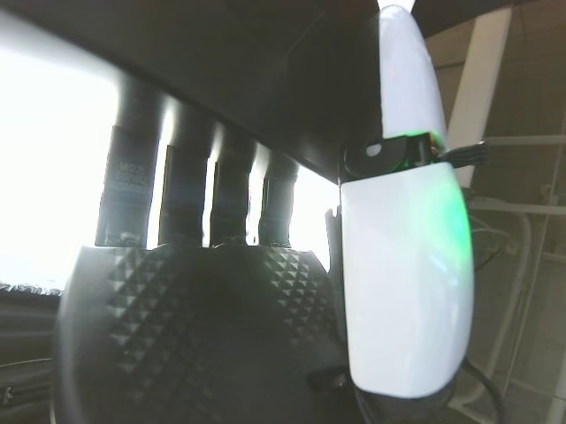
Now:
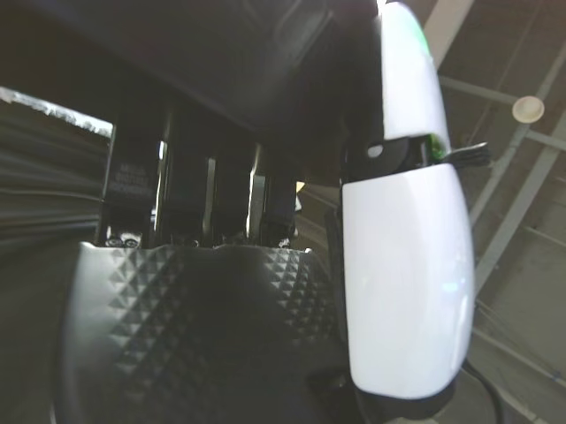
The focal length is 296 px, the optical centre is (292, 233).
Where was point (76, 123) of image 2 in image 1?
[40, 292]
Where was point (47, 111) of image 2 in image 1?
[8, 288]
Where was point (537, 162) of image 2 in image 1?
out of view
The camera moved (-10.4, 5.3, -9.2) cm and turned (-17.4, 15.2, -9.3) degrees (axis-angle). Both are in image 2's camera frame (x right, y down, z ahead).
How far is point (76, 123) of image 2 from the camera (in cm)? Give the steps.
In image 1: (40, 292)
Lens distortion: too large to triangulate
Estimated depth ≈ 31.5 cm
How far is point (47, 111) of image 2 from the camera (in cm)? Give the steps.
In image 1: (8, 288)
Lens distortion: too large to triangulate
Estimated depth ≈ 29.3 cm
